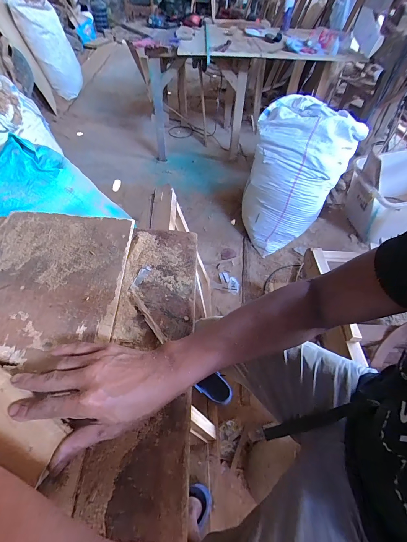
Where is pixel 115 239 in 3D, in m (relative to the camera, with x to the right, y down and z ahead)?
(-0.164, -0.058, 0.501)

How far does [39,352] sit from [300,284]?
37.7 cm

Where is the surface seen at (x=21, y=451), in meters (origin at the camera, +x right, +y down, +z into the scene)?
(-0.181, 0.180, 0.269)

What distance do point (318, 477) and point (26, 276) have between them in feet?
1.95

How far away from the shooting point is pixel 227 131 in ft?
7.42

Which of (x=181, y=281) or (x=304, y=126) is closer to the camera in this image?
(x=181, y=281)

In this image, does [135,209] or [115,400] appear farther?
[135,209]

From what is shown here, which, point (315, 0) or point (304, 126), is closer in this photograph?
point (304, 126)

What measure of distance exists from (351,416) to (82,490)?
41.0 cm

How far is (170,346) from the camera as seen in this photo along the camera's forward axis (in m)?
0.33

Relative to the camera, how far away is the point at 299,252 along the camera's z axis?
161.4 centimetres

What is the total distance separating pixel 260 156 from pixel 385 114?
911mm

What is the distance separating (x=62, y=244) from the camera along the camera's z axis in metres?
0.48

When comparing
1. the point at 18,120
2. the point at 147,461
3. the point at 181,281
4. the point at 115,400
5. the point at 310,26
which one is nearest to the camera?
the point at 115,400

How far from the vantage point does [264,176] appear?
4.331 ft

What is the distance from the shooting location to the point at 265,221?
1491 millimetres

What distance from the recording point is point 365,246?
161.1 cm

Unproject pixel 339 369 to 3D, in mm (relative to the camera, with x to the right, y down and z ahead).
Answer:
(286, 207, 569)

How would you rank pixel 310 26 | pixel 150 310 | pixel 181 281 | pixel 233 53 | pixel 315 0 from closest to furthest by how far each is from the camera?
pixel 150 310 < pixel 181 281 < pixel 233 53 < pixel 315 0 < pixel 310 26

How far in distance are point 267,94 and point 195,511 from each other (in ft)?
8.89

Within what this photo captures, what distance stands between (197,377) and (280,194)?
1220mm

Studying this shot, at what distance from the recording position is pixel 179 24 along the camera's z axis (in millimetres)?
1750

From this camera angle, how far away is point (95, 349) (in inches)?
12.40
